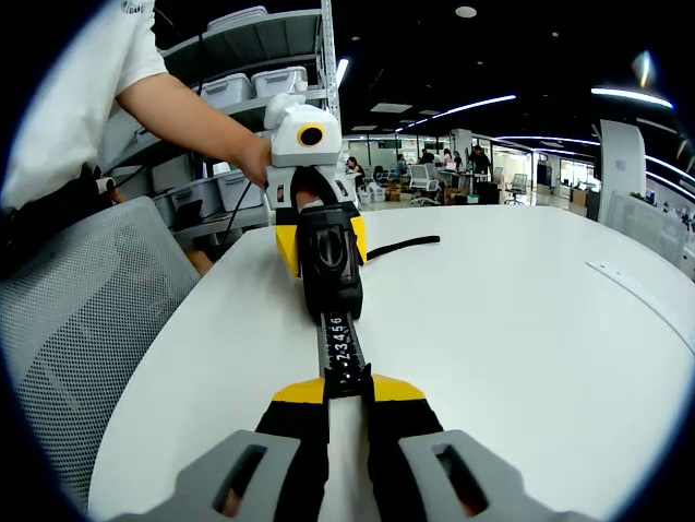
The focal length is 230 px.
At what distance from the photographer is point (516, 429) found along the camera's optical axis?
2.76 inches

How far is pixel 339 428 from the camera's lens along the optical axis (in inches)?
3.75

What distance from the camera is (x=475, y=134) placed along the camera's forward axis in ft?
15.88

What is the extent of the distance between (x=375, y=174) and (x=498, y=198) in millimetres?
2968

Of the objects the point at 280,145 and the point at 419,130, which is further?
the point at 419,130

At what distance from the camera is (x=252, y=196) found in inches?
47.20

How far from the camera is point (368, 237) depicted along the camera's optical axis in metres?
0.38

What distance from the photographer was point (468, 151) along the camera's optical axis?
492.3 centimetres

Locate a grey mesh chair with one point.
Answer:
(86, 328)

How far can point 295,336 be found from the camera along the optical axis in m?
0.17

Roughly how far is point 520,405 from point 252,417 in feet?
0.50

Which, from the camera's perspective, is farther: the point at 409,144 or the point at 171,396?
the point at 409,144

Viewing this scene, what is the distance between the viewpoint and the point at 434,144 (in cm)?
524.0

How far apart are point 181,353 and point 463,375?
0.21 meters

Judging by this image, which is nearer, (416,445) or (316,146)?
(416,445)

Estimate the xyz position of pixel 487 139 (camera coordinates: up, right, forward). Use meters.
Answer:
(3.351, 3.758, 4.789)

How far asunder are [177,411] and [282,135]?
0.25 meters

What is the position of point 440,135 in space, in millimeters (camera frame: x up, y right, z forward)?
(3386, 2468, 5199)
